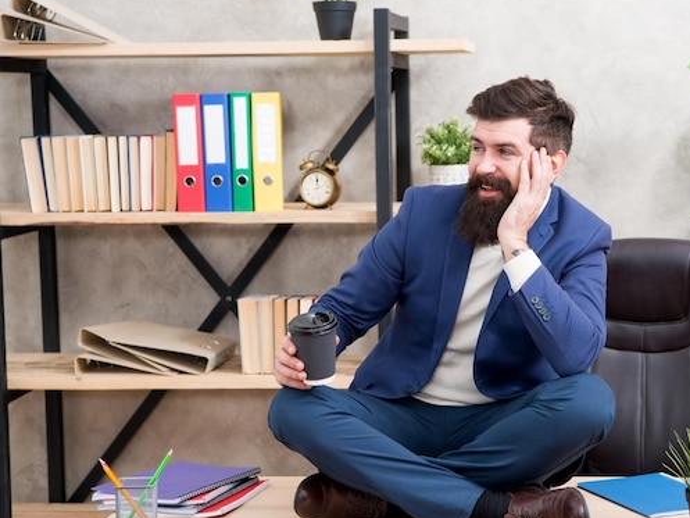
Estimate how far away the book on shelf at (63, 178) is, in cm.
308.8
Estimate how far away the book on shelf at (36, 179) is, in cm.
309.0
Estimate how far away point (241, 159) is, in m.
3.027
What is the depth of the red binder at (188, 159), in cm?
303.7
